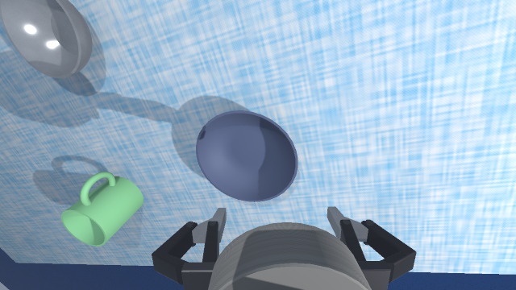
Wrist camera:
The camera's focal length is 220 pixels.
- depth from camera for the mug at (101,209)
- approx. 329mm
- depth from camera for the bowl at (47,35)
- approx. 281mm
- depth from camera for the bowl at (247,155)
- approx. 306mm
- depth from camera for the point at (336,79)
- approx. 241mm
